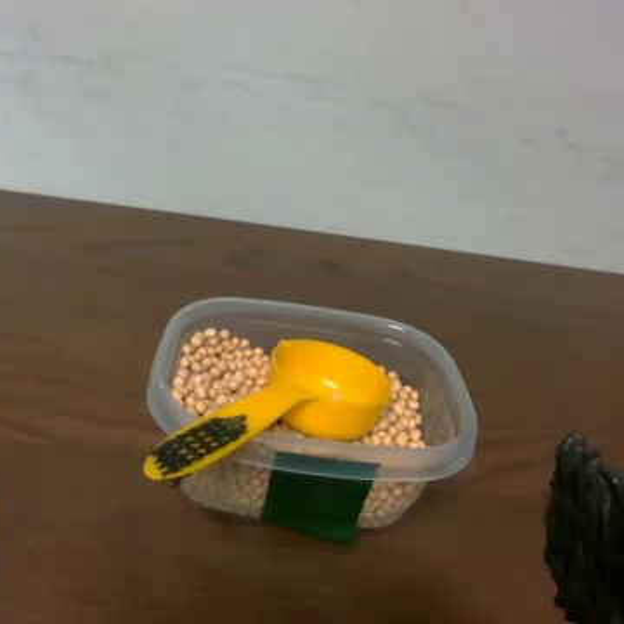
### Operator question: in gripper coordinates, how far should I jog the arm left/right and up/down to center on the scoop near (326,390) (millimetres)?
right by 34mm, then down by 85mm

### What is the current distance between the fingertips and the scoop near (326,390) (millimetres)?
roughly 194mm

